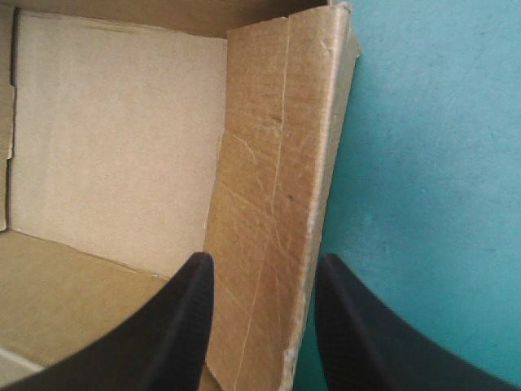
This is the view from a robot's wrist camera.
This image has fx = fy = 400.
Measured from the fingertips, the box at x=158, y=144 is 0.181m away.
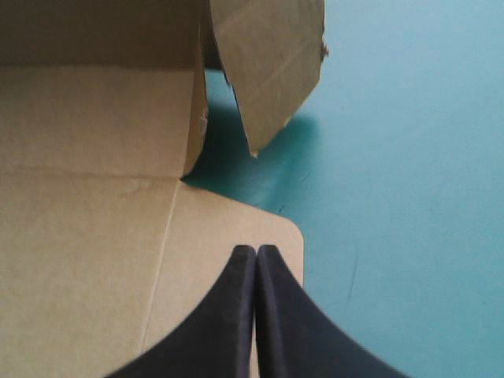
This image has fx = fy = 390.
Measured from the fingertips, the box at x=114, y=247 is 0.173m away.
